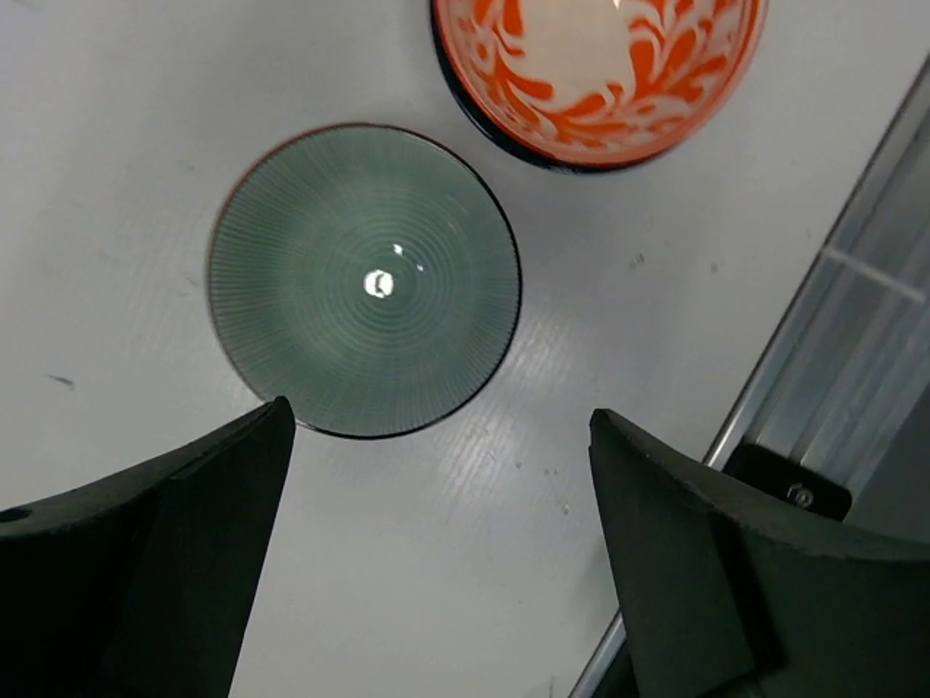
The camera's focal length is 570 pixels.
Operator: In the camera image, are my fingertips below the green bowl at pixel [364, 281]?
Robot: Yes.
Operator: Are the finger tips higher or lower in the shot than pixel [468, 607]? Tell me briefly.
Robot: In the shot, the finger tips appear higher than pixel [468, 607].
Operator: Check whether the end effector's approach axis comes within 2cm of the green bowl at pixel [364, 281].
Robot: no
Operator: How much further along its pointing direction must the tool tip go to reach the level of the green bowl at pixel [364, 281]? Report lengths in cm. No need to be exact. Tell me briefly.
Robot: Roughly 9cm.
